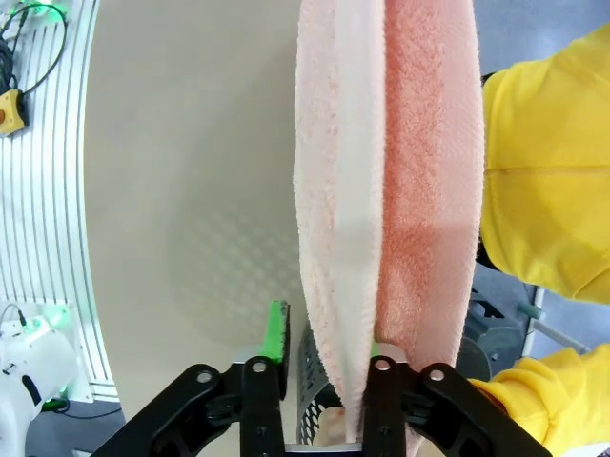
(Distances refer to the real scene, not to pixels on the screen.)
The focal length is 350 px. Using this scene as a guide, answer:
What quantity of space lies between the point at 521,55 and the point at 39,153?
2033mm

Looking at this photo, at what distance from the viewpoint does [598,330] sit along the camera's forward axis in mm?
1796

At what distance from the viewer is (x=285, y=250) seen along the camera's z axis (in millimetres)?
486

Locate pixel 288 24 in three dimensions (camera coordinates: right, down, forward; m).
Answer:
(-0.025, -0.304, 0.434)

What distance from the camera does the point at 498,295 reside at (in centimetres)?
158.7

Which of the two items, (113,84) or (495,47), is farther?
(495,47)

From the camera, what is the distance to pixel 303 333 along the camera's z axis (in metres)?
0.504

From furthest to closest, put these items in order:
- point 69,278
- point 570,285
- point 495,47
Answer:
1. point 495,47
2. point 69,278
3. point 570,285

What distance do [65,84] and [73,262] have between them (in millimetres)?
355

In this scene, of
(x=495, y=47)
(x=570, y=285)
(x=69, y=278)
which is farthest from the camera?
(x=495, y=47)

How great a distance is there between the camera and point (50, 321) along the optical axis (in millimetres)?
569

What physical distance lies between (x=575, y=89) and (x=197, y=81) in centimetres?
50.0

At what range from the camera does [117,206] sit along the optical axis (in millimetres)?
442

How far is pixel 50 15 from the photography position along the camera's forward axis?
0.468 meters

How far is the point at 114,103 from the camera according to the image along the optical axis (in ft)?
1.367

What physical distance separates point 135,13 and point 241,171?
30.3 centimetres

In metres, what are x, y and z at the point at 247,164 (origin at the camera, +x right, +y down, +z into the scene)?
(-0.080, -0.096, 0.459)

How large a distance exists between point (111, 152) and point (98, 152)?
0.074 ft

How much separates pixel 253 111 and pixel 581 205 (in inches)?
17.50

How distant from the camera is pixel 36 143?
52.3 centimetres

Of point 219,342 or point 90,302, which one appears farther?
point 90,302

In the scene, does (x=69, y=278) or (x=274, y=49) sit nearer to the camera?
(x=274, y=49)

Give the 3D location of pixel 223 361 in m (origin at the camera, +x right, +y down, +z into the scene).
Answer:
(-0.128, 0.196, 0.501)
